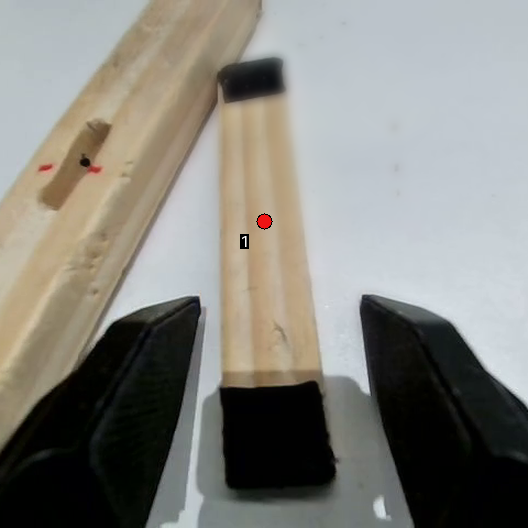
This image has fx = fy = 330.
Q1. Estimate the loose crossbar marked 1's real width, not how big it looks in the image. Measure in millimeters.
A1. 25 mm

